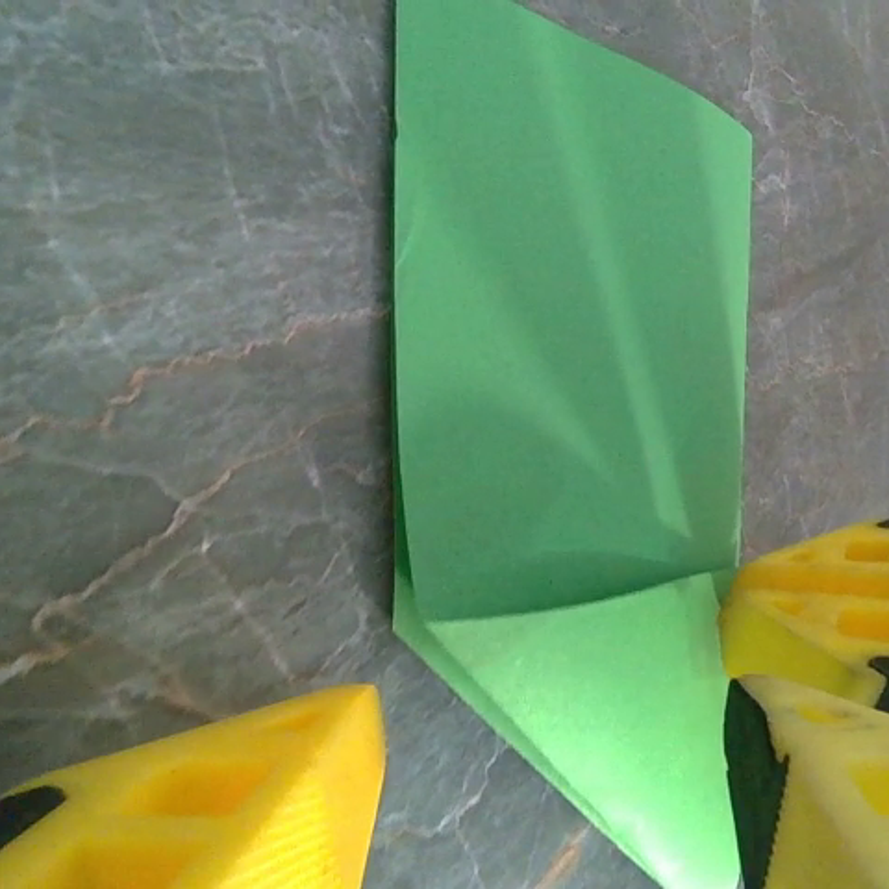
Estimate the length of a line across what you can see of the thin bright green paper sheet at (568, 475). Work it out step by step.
Actual size ≈ 14.0 cm
Endpoints: (564, 792), (574, 36)
Size in pixels = √((574 − 564)² + (792 − 36)²) = 756 px
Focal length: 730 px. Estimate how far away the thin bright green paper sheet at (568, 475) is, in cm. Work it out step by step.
Depth = focal length × actual size ÷ size in pixels = 730 × 14.0 ÷ 756 = 13.5 cm
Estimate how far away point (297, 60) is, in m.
0.095
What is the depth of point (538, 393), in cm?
12.6
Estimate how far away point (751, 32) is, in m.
0.173
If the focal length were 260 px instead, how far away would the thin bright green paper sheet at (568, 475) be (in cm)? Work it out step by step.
Depth = focal length × actual size ÷ size in pixels = 260 × 14.0 ÷ 756 = 4.8 cm
